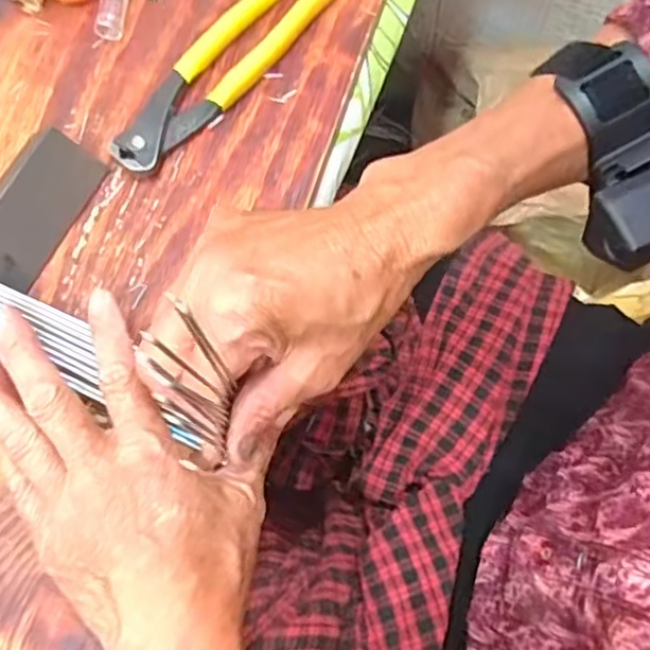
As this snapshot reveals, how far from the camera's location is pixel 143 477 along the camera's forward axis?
308 millimetres

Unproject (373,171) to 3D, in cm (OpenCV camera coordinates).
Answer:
(2.2, -6.9, 30.8)

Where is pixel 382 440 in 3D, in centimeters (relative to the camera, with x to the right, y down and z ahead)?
(4.2, 8.5, 51.8)

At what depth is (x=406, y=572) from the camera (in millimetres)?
459

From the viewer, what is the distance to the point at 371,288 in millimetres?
288

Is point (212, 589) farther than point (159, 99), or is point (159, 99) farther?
point (159, 99)

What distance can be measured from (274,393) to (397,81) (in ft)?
3.211

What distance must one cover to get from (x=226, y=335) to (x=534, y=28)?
0.900 m

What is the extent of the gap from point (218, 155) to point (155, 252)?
0.066 metres

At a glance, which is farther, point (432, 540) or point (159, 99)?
point (432, 540)

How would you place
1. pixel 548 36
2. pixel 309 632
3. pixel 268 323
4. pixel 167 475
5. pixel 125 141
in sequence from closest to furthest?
pixel 268 323
pixel 167 475
pixel 125 141
pixel 309 632
pixel 548 36

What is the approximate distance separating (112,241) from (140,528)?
0.156 meters

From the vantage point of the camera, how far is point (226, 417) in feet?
1.016

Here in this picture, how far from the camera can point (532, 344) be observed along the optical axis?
512 mm

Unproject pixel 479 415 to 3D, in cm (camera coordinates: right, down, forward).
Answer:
(10.8, 6.3, 49.1)

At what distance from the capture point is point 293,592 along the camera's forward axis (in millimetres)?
490

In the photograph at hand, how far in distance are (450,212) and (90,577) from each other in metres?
0.216

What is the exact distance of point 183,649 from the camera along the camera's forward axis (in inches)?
10.73

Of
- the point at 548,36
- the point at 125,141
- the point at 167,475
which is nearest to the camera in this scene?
the point at 167,475

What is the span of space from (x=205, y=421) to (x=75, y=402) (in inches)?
2.43

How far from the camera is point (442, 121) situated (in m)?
1.110

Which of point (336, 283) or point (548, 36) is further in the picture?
point (548, 36)

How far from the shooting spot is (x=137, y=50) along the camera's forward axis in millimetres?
407
